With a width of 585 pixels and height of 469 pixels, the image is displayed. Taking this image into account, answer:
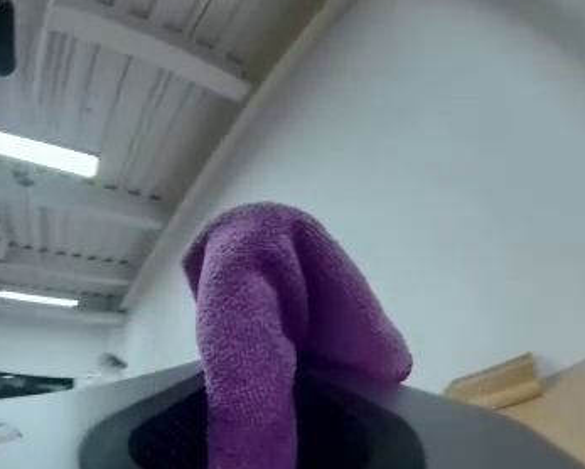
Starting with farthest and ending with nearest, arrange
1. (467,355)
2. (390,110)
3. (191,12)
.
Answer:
(191,12)
(390,110)
(467,355)

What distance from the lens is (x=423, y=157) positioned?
799mm

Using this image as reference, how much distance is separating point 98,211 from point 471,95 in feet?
8.981

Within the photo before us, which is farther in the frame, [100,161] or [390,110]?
[100,161]

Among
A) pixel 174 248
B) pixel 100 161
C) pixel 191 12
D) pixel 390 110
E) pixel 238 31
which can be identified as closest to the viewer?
pixel 390 110

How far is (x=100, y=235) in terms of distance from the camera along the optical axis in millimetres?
2641

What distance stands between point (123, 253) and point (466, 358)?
3.787 meters

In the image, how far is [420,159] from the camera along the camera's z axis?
31.76 inches

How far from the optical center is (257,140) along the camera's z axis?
1548 millimetres

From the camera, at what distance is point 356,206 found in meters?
0.974

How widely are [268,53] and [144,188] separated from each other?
1724 millimetres

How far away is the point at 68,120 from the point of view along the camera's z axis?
1427 mm

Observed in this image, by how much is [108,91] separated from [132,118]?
28.0cm

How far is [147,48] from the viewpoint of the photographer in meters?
1.088

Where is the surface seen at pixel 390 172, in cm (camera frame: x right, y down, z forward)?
(35.2, -21.8, 88.8)

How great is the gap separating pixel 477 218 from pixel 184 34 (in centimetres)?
181.9

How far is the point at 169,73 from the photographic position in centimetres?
146.9

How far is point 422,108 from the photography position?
2.670 ft

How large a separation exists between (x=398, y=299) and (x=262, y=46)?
5.660 ft

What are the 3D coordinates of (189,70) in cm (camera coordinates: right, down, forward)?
(-58.5, -98.0, 128.0)

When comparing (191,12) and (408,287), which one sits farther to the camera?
(191,12)

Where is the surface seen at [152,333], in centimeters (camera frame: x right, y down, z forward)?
(-156.8, 113.7, 253.4)

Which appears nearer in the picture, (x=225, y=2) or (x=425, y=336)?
(x=425, y=336)
